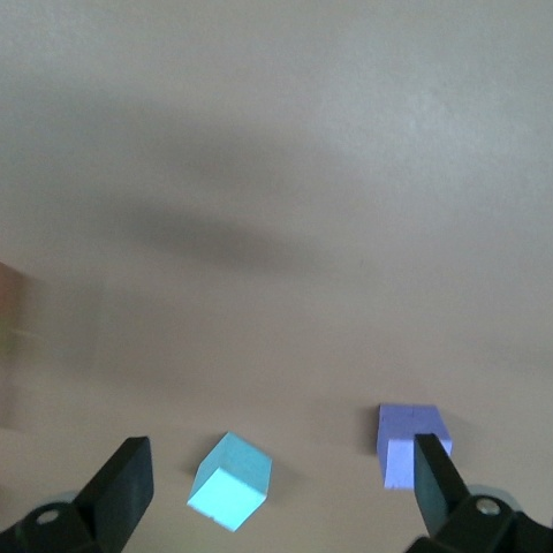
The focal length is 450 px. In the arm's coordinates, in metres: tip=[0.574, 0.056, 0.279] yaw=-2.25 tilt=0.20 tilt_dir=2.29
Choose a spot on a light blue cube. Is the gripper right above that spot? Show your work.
Light blue cube: pixel (233, 477)
Where the gripper would land: (309, 250)
Offset right in the picture ≈ -0.078 m
Offset up in the picture ≈ -0.222 m
Picture right, in the arm's axes = (cos(yaw), sin(yaw)) = (cos(-2.25), sin(-2.25)) = (-0.628, -0.778)
Picture up, in the arm's axes = (-sin(yaw), cos(yaw)) = (0.778, -0.628)
Move = offset right · picture right + offset up · picture up = -0.078 · (-0.628, -0.778) + (-0.222) · (0.778, -0.628) = (-0.124, 0.200) m
New position = tip + move = (0.574, 0.056) + (-0.124, 0.200) = (0.450, 0.256) m
Distance to move = √((-0.124)² + 0.200²) = 0.235 m
Lined up (within 0.02 m)? 0.235 ≥ 0.02, so no
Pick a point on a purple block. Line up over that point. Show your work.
Purple block: pixel (401, 421)
Where the gripper would land: (309, 250)
Offset right in the picture ≈ 0.094 m
Offset up in the picture ≈ -0.176 m
Picture right, in the arm's axes = (cos(yaw), sin(yaw)) = (cos(-2.25), sin(-2.25)) = (-0.628, -0.778)
Picture up, in the arm's axes = (-sin(yaw), cos(yaw)) = (0.778, -0.628)
Move = offset right · picture right + offset up · picture up = 0.094 · (-0.628, -0.778) + (-0.176) · (0.778, -0.628) = (-0.196, 0.037) m
New position = tip + move = (0.574, 0.056) + (-0.196, 0.037) = (0.378, 0.093) m
Distance to move = √((-0.196)² + 0.037²) = 0.199 m
Lined up before moving (within 0.02 m)? 0.199 ≥ 0.02, so no
